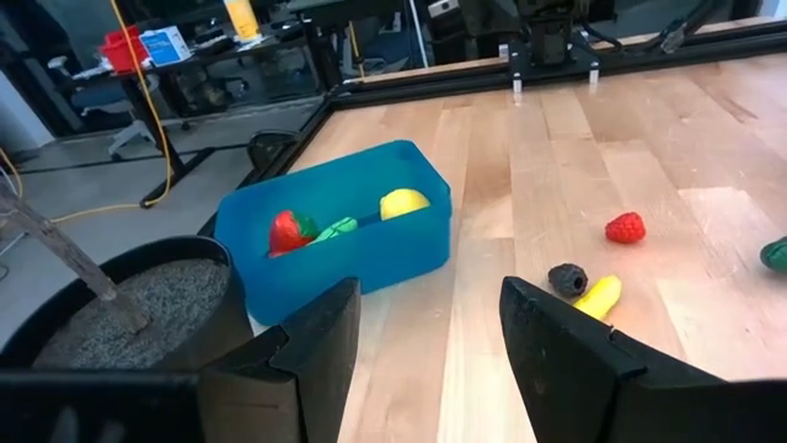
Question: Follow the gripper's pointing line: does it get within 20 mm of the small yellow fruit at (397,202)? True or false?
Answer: false

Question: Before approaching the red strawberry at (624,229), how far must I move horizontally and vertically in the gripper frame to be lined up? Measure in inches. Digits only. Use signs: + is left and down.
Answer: (-6.3, 1.9)

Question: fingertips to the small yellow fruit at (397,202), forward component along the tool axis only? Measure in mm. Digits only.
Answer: 236

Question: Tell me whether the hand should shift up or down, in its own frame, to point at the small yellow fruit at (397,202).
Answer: down

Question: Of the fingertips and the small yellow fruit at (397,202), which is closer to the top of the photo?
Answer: the small yellow fruit at (397,202)

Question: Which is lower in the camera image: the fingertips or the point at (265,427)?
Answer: the point at (265,427)

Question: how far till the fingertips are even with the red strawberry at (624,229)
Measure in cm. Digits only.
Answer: 18.4

